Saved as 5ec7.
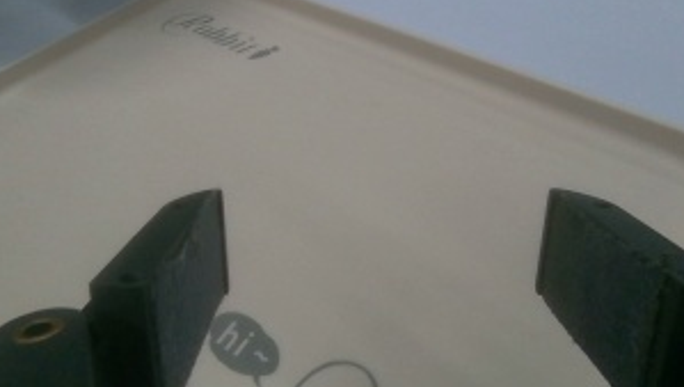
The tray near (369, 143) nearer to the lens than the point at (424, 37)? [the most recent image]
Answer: yes
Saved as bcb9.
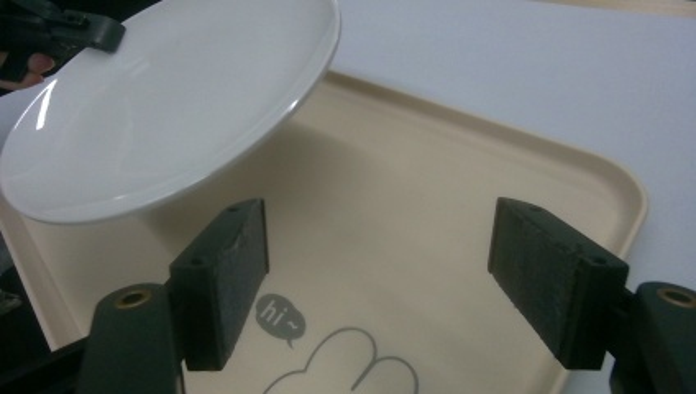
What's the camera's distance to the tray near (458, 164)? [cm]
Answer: about 24.0cm
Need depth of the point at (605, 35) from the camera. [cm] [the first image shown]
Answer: about 28.2cm
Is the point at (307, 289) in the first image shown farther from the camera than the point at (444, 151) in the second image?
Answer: no
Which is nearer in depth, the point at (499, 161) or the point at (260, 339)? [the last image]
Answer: the point at (260, 339)
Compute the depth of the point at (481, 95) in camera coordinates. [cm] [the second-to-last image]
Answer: about 26.0cm
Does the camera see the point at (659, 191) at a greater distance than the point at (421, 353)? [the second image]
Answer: yes
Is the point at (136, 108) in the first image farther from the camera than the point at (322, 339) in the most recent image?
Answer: yes
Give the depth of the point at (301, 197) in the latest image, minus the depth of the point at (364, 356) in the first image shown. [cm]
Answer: 6.5cm
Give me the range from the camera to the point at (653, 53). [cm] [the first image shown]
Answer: about 26.6cm
